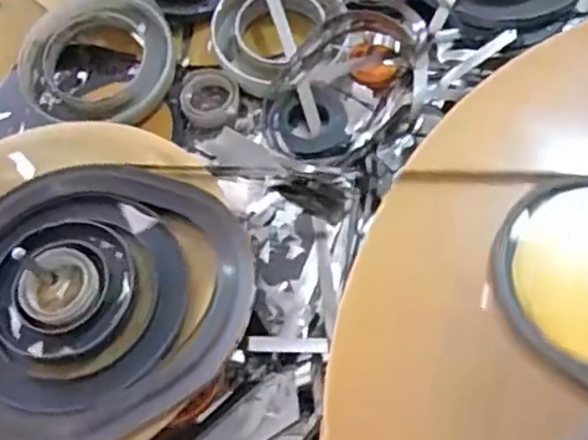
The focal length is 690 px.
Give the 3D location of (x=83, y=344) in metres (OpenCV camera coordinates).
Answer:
(-0.154, 0.091, 0.520)

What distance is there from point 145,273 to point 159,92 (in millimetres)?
207

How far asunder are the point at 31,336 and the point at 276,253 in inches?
7.98

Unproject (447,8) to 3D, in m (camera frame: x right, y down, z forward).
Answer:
(0.151, -0.209, 0.669)

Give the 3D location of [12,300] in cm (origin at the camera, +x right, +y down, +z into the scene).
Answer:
(-21.0, 6.0, 53.2)

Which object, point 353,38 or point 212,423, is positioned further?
point 353,38

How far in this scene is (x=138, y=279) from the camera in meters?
0.537

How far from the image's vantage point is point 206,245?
1.802 feet

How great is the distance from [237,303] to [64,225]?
0.154m

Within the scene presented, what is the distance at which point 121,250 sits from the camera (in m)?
0.551

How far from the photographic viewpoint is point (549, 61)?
2.071 ft

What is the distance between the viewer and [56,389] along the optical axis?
510 mm

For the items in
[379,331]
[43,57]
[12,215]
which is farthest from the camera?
[43,57]

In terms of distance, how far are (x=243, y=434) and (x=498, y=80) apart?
1.232 feet

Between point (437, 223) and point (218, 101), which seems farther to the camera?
point (218, 101)

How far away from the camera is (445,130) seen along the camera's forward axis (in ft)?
1.934

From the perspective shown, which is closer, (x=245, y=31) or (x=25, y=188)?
(x=25, y=188)

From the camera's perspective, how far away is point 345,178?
24.61 inches

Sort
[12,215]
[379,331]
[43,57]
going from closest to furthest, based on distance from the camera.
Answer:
[379,331]
[12,215]
[43,57]

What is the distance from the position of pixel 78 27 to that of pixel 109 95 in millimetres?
86

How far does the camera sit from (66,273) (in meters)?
0.544

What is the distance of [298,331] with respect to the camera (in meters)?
0.572

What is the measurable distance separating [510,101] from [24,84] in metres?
0.462
